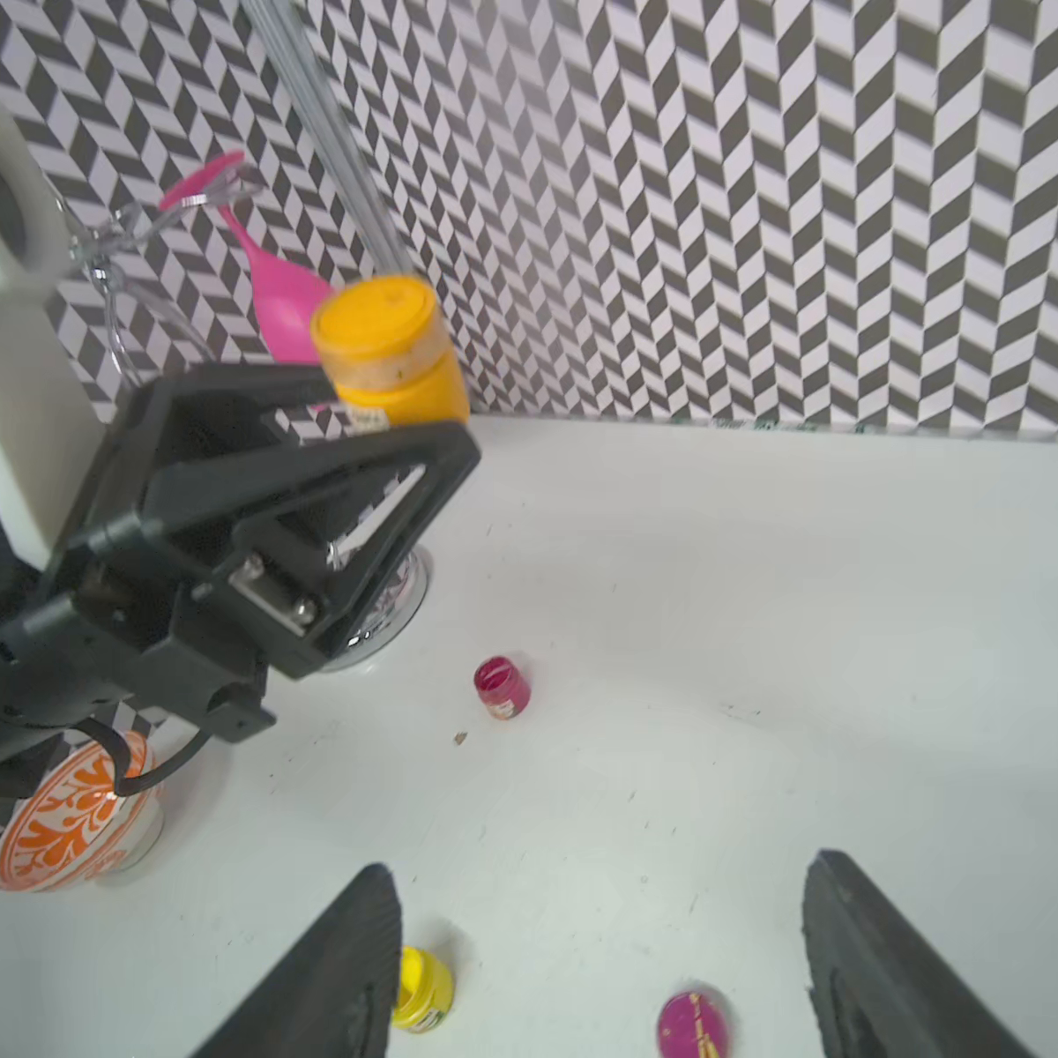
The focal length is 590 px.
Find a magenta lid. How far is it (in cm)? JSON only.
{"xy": [691, 1022], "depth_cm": 27.4}
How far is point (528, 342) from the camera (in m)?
0.698
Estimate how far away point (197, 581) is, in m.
0.152
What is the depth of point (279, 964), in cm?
7.1
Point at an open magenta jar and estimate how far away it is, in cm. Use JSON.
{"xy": [501, 687], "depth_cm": 41.4}
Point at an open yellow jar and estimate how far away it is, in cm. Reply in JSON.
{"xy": [421, 984], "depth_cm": 30.2}
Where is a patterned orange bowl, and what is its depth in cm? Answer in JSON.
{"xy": [78, 823], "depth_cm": 44.8}
